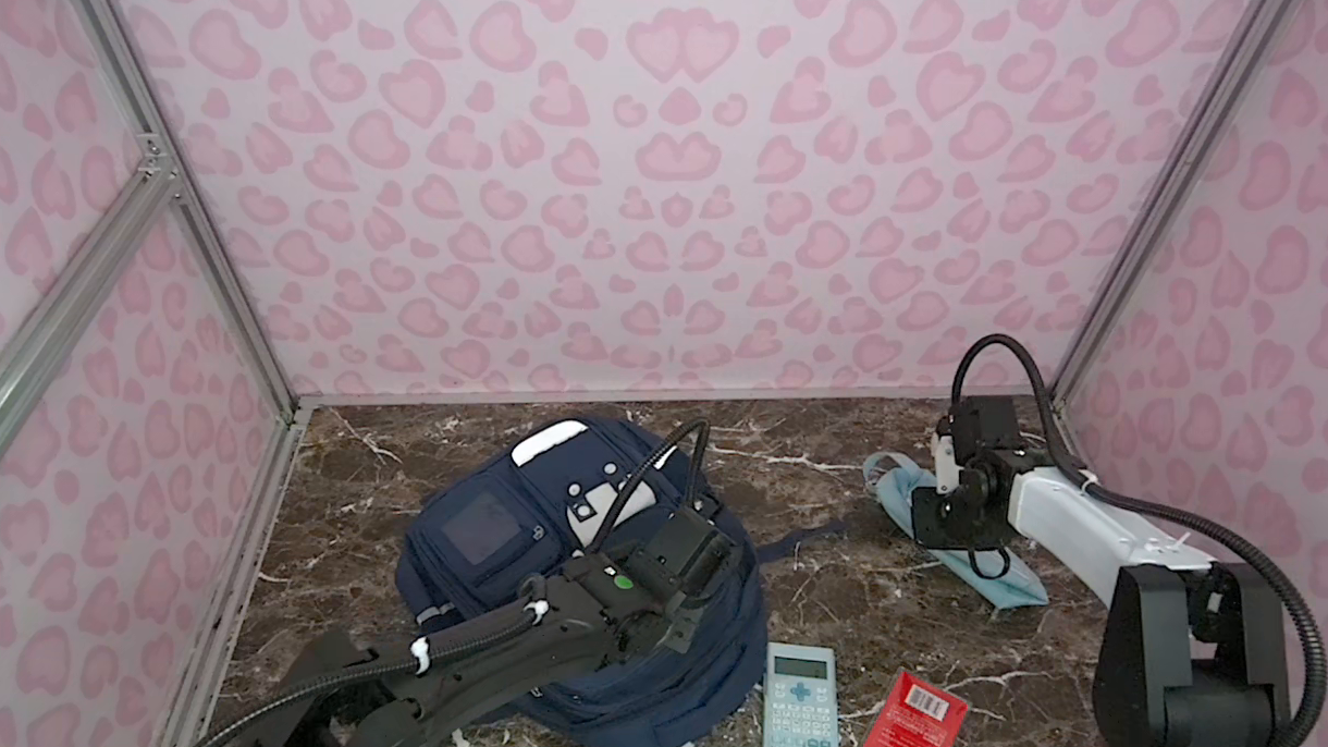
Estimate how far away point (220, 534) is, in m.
1.11
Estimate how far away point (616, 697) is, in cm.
86.7
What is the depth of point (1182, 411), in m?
1.02
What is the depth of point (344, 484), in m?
1.14
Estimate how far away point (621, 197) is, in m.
1.02
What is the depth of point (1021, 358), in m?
0.77
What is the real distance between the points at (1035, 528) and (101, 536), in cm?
93.1
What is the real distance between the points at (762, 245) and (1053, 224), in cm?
37.3
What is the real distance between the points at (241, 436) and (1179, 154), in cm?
126.8
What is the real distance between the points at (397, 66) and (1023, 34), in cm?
68.4
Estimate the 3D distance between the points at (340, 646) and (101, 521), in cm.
55.7
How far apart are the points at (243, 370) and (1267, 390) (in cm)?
129.0
